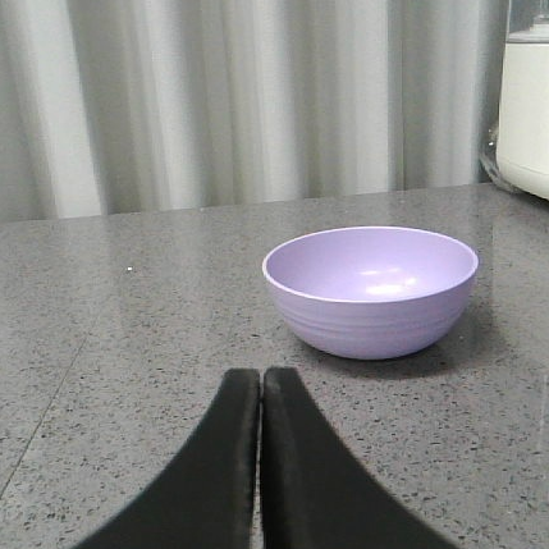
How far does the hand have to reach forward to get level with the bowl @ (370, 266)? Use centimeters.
33.0 cm
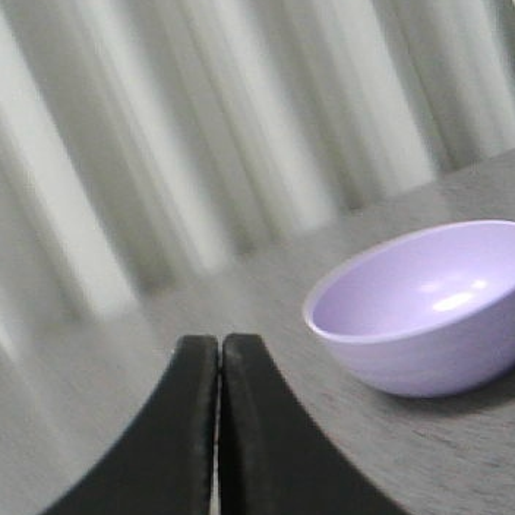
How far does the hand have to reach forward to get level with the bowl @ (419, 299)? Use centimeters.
30.0 cm
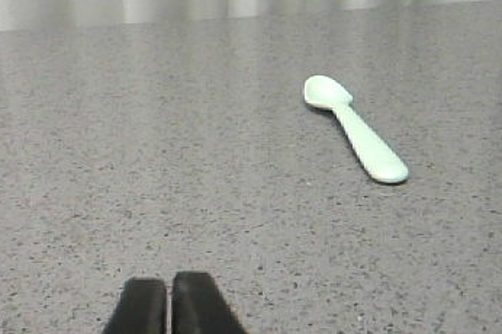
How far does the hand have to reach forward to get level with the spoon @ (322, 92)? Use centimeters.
39.7 cm
